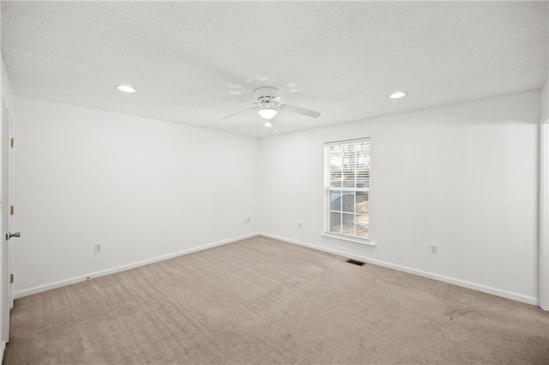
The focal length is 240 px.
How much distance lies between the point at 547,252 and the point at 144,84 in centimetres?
469

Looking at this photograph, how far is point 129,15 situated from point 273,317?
2740 mm

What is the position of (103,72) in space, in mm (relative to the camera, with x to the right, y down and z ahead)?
(-1604, -1029, 2234)

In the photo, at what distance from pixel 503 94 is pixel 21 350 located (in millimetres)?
5449

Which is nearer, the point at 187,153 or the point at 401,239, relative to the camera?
the point at 401,239

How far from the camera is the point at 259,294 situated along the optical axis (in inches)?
116

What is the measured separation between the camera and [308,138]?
4883 millimetres

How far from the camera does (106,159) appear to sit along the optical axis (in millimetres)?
3545

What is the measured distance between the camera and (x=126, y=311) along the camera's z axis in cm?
257

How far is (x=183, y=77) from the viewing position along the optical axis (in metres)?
2.35

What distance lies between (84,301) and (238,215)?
10.0ft

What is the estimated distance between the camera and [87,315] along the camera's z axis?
8.18 ft

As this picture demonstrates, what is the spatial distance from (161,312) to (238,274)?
46.9 inches

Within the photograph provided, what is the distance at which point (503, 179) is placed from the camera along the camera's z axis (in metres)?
2.89

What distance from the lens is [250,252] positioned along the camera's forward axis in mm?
4559

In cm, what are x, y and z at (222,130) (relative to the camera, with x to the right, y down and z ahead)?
(-107, -108, 494)

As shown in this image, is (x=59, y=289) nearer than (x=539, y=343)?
No

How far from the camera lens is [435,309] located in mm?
2582

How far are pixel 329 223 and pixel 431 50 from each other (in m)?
3.36

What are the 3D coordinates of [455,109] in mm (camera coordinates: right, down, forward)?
(2434, -978, 3199)

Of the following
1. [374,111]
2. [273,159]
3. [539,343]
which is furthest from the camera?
[273,159]

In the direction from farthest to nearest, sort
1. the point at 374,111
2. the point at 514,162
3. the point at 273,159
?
the point at 273,159 > the point at 374,111 > the point at 514,162

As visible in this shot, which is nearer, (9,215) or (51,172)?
(9,215)
